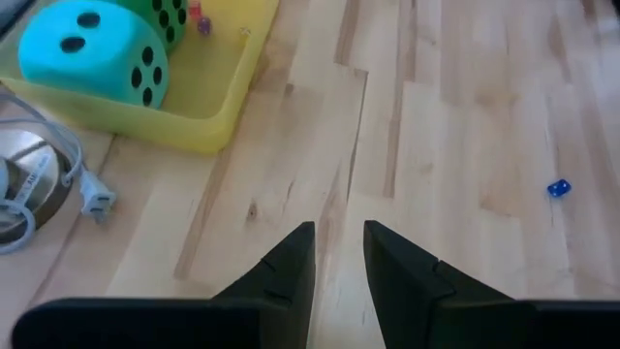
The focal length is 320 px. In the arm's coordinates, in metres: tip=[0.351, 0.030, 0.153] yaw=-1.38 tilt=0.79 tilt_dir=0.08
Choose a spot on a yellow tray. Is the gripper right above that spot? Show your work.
Yellow tray: pixel (209, 122)
Going straight down, the gripper lands at: (304, 283)
Offset right in the picture ≈ -0.081 m
Offset up in the picture ≈ 0.113 m
Picture right, in the arm's axes = (cos(yaw), sin(yaw)) = (cos(-1.38), sin(-1.38)) = (0.190, -0.982)
Picture up, in the arm's axes = (-sin(yaw), cos(yaw)) = (0.982, 0.190)
Move = offset right · picture right + offset up · picture up = -0.081 · (0.190, -0.982) + 0.113 · (0.982, 0.190) = (0.096, 0.101) m
Goal = tip + move = (0.351, 0.030) + (0.096, 0.101) = (0.447, 0.131) m
Distance to move = √(0.096² + 0.101²) = 0.139 m
Lined up (within 0.02 m)? 0.139 ≥ 0.02, so no
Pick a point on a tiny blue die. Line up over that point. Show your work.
Tiny blue die: pixel (558, 189)
Going straight down, the gripper lands at: (304, 283)
Offset right in the picture ≈ 0.257 m
Offset up in the picture ≈ 0.093 m
Picture right, in the arm's axes = (cos(yaw), sin(yaw)) = (cos(-1.38), sin(-1.38)) = (0.190, -0.982)
Picture up, in the arm's axes = (-sin(yaw), cos(yaw)) = (0.982, 0.190)
Move = offset right · picture right + offset up · picture up = 0.257 · (0.190, -0.982) + 0.093 · (0.982, 0.190) = (0.140, -0.235) m
Goal = tip + move = (0.351, 0.030) + (0.140, -0.235) = (0.491, -0.205) m
Distance to move = √(0.140² + (-0.235)²) = 0.274 m
Lined up already (within 0.02 m)? 0.274 ≥ 0.02, so no
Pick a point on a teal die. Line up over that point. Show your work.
Teal die: pixel (92, 48)
Going straight down, the gripper lands at: (304, 283)
Offset right in the picture ≈ -0.168 m
Offset up in the picture ≈ 0.156 m
Picture right, in the arm's axes = (cos(yaw), sin(yaw)) = (cos(-1.38), sin(-1.38)) = (0.190, -0.982)
Picture up, in the arm's axes = (-sin(yaw), cos(yaw)) = (0.982, 0.190)
Move = offset right · picture right + offset up · picture up = -0.168 · (0.190, -0.982) + 0.156 · (0.982, 0.190) = (0.121, 0.195) m
Goal = tip + move = (0.351, 0.030) + (0.121, 0.195) = (0.472, 0.225) m
Distance to move = √(0.121² + 0.195²) = 0.229 m
Lined up already (within 0.02 m)? 0.229 ≥ 0.02, so no
